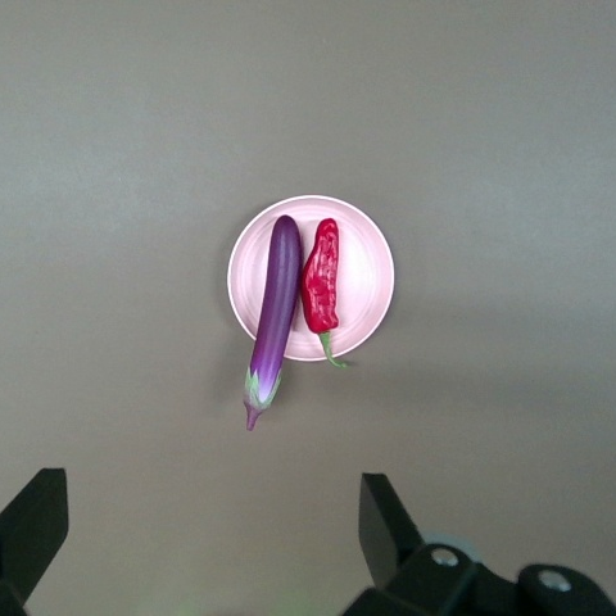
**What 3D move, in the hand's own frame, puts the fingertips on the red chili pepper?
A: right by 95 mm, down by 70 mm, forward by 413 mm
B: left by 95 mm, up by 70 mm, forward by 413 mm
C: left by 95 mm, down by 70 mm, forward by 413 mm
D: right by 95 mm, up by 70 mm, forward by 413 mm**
D: right by 95 mm, up by 70 mm, forward by 413 mm

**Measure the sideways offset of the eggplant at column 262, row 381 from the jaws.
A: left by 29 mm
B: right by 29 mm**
B: right by 29 mm

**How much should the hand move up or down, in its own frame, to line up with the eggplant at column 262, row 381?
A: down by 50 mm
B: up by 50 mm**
A: down by 50 mm

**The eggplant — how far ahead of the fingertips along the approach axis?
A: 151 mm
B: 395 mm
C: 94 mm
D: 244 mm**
B: 395 mm

